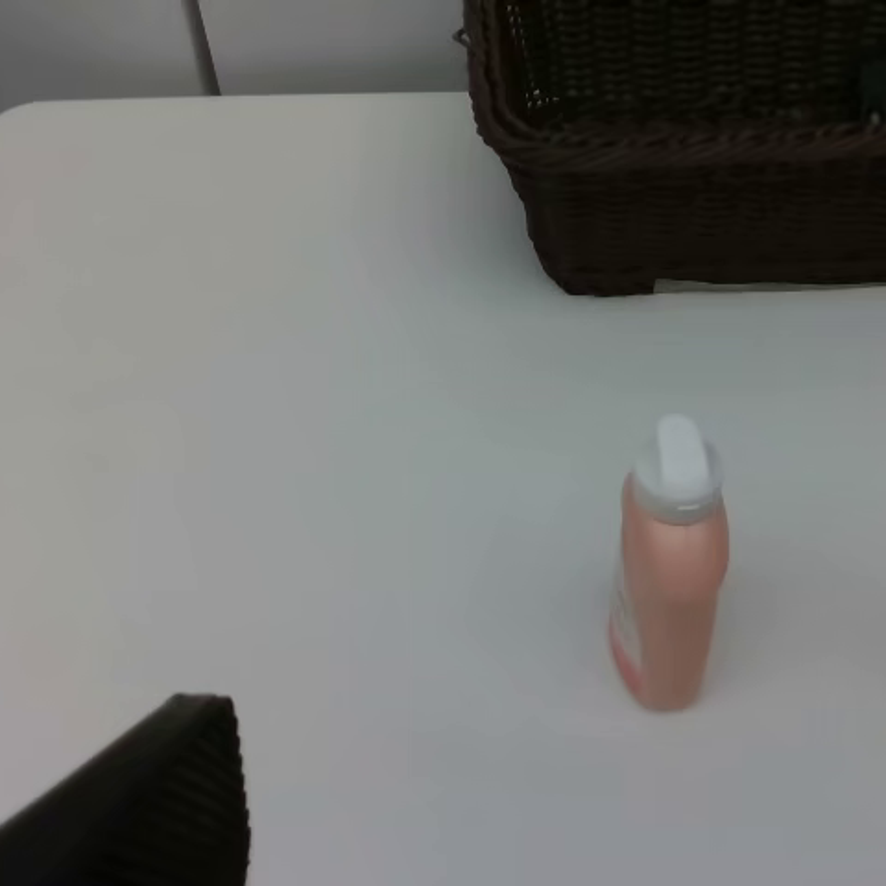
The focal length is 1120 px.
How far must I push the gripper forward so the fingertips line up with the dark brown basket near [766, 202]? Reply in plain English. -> Still 38.4 cm.
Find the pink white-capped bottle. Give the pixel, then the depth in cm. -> [669, 593], 34.6 cm
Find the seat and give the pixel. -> I can't find the seat in this picture.
